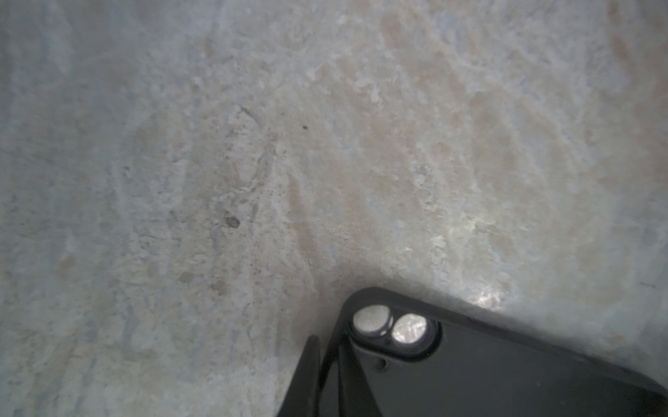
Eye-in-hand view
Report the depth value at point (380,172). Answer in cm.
9.1 centimeters
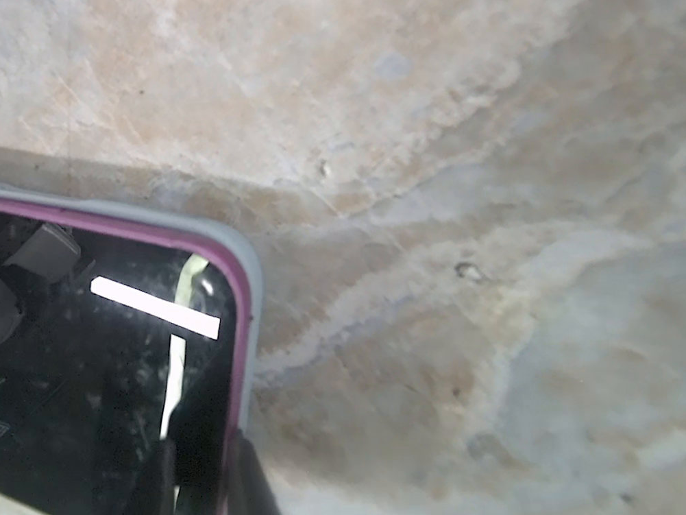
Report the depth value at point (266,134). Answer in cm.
9.5 centimeters
